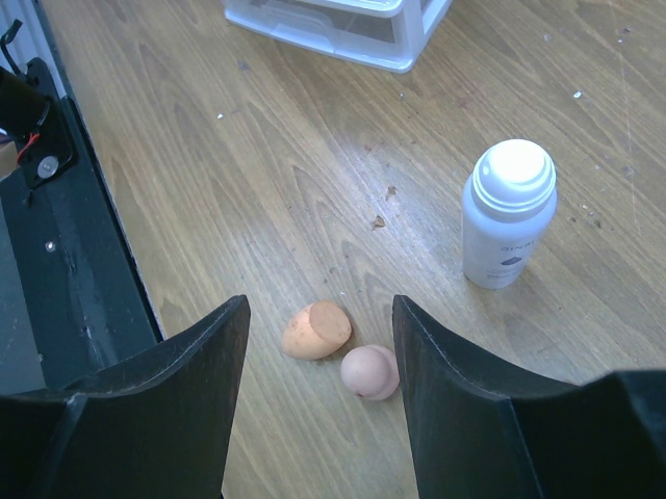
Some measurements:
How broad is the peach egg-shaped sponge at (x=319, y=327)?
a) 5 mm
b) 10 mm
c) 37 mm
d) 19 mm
c

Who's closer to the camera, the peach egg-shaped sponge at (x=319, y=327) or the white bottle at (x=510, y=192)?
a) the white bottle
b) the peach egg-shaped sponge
a

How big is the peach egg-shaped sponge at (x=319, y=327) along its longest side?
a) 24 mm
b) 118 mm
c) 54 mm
c

